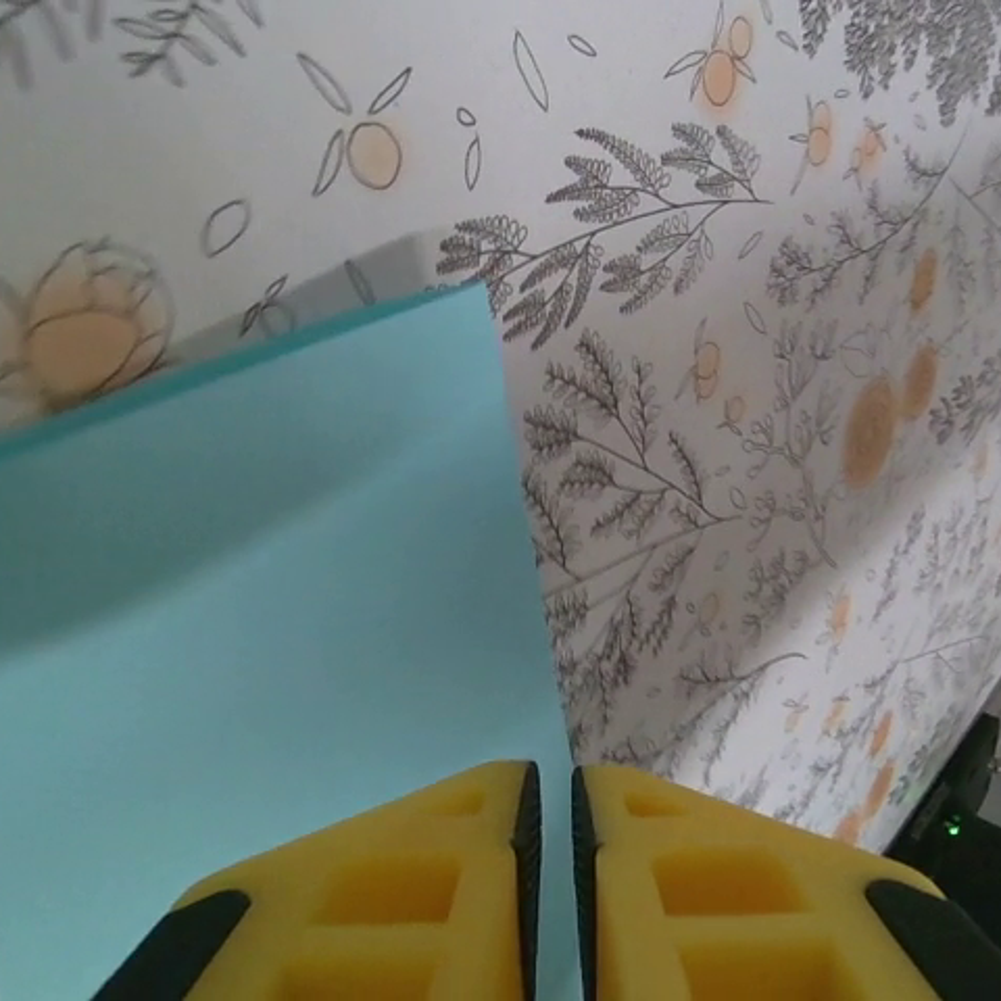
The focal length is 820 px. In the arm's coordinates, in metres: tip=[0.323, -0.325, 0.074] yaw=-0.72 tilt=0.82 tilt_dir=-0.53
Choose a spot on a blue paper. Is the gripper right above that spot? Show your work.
Blue paper: pixel (186, 624)
Spot straight below the gripper: (311, 650)
Offset right in the picture ≈ -0.018 m
Offset up in the picture ≈ 0.012 m
Picture right, in the arm's axes = (cos(yaw), sin(yaw)) = (cos(-0.72), sin(-0.72)) = (0.752, -0.659)
Picture up, in the arm's axes = (-sin(yaw), cos(yaw)) = (0.659, 0.752)
Move = offset right * picture right + offset up * picture up = -0.018 * (0.752, -0.659) + 0.012 * (0.659, 0.752) = (-0.006, 0.021) m
New position = tip + move = (0.323, -0.325) + (-0.006, 0.021) = (0.317, -0.304) m
Length of the move = sqrt((-0.006)^2 + 0.021^2) = 0.022 m
Lined up (within 0.02 m)? 0.022 >= 0.02, so no
